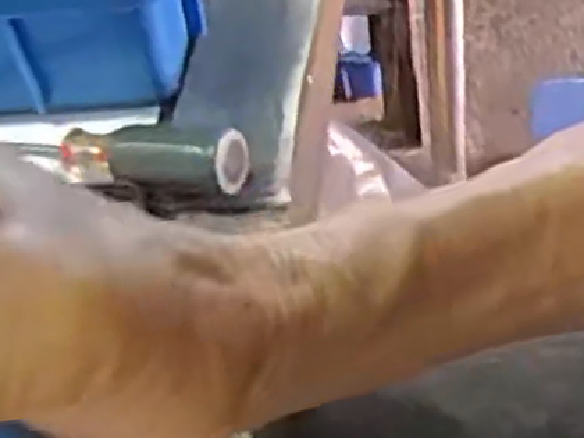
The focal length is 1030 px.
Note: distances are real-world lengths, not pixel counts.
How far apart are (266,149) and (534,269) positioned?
0.636 ft

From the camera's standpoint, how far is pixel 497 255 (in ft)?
0.703

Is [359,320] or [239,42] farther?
[239,42]

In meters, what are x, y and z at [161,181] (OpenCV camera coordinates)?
(-0.047, -0.014, 0.380)

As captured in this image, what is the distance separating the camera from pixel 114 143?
1.266 feet

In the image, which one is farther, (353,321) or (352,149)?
(352,149)

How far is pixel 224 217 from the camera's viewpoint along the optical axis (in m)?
0.386

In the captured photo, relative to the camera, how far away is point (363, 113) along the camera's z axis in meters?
1.468

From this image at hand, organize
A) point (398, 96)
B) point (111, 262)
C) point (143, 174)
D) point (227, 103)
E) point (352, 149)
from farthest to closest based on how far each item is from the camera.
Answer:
point (398, 96) > point (352, 149) > point (227, 103) > point (143, 174) > point (111, 262)

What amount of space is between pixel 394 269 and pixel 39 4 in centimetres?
23.7

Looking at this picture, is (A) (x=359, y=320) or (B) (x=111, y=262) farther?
(A) (x=359, y=320)

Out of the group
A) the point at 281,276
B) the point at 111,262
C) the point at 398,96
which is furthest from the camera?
the point at 398,96

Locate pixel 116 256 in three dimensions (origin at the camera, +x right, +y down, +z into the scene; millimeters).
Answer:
(-25, 5, 151)

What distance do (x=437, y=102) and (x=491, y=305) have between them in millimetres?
870

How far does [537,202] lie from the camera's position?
222 mm

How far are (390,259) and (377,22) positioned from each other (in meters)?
1.154

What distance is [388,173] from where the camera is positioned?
1.130m

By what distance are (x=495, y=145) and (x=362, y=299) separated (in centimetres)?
126.9

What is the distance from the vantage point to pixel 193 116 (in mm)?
420

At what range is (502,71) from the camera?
4.910 ft

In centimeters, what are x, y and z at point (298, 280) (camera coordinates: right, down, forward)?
(0.1, 1.1, 18.1)

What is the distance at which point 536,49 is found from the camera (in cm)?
159.3

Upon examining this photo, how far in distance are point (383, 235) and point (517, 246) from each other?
36 millimetres
